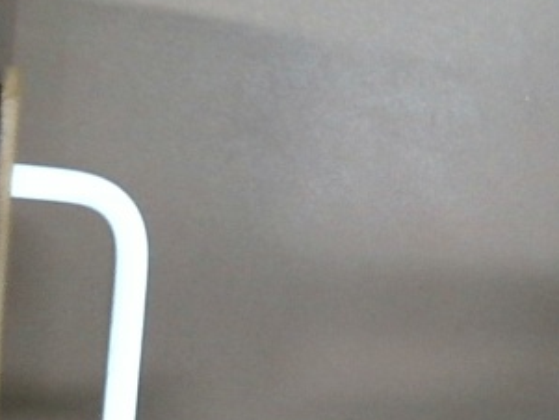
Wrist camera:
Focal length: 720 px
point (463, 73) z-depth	13.3 in
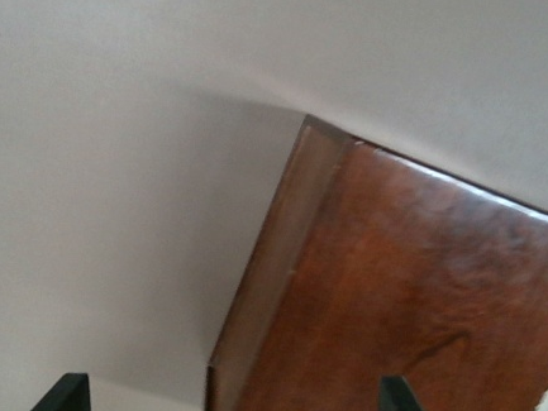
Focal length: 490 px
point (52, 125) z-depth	21.1 in
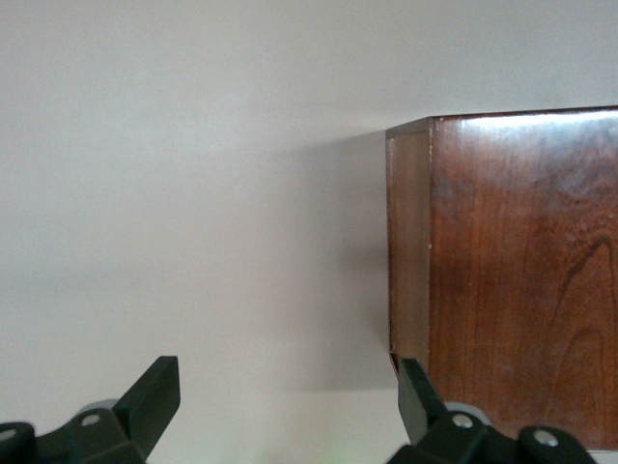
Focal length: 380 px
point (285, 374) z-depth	23.6 in
